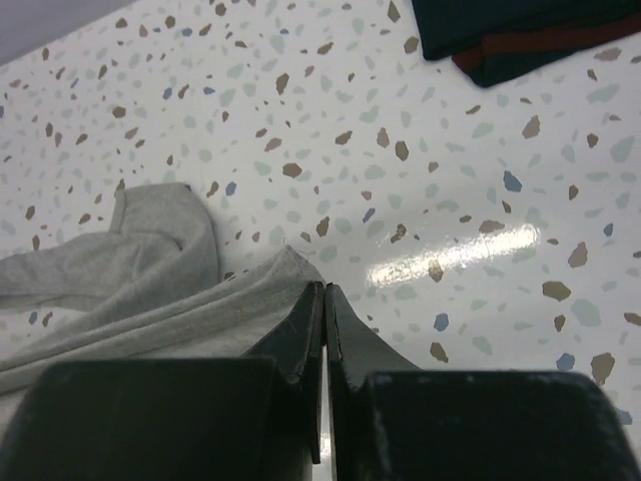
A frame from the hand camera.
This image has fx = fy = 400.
the camera and the point at (117, 298) less than 30 centimetres apart?
no
the camera and the point at (532, 295) less than 20 centimetres apart?
no
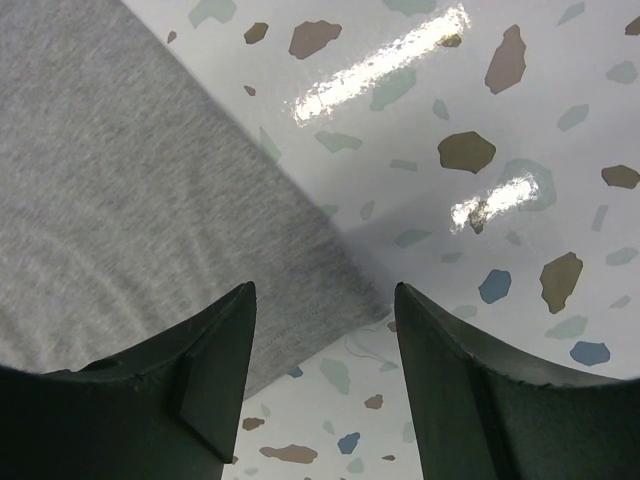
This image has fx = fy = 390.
the camera and the point at (153, 456) less than 3 centimetres apart?
no
the camera and the point at (140, 24) less than 8 centimetres apart?
no
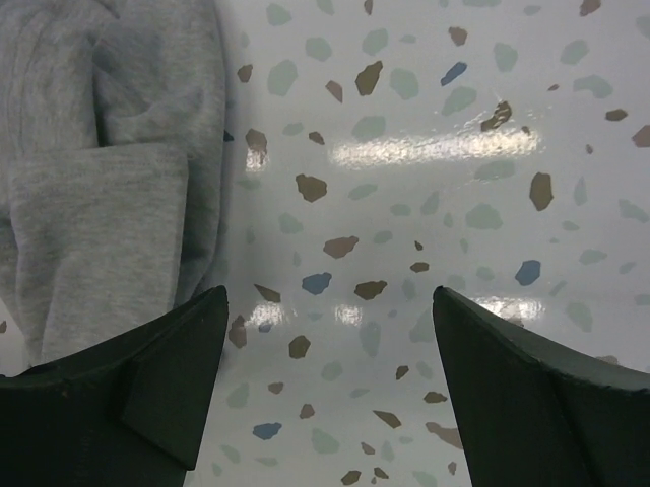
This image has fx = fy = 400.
the camera and the point at (499, 114) less than 9 centimetres apart?
no
the camera and the point at (21, 152) less than 12 centimetres apart?
no
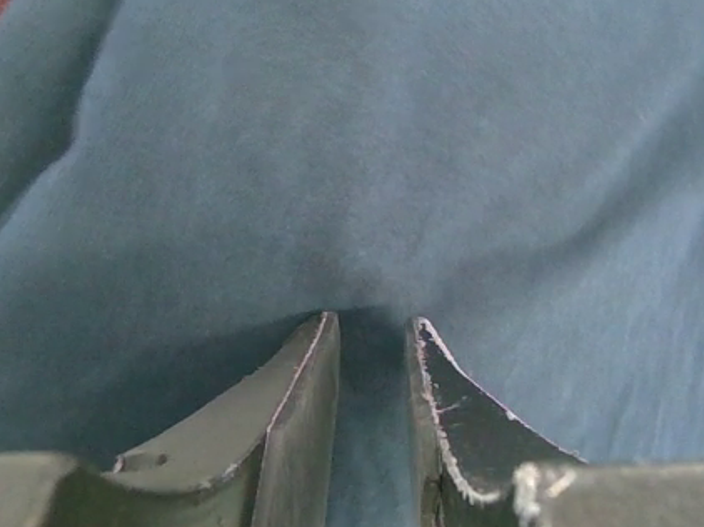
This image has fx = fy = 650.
the camera and the point at (74, 237) less than 6.9 centimetres apart?
no
the camera and the point at (237, 37) less than 5.6 centimetres apart?
no
